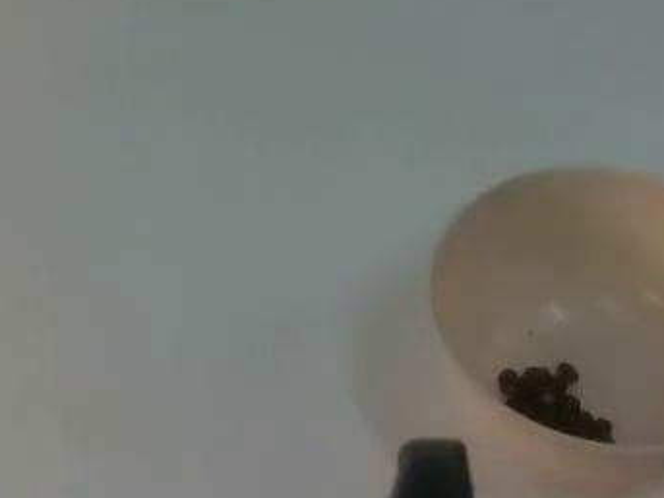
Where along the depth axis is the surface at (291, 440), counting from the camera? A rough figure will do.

~50 centimetres.

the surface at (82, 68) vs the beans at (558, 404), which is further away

The surface at (82, 68).

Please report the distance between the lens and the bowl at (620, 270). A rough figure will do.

~53 centimetres.

